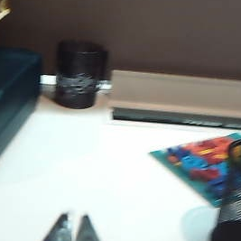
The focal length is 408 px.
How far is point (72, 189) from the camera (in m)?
0.46
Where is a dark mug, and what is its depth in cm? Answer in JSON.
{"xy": [79, 74], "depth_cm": 66.9}
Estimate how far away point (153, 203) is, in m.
0.46
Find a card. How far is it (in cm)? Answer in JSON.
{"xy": [210, 161], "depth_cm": 53.8}
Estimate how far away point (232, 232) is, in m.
0.39
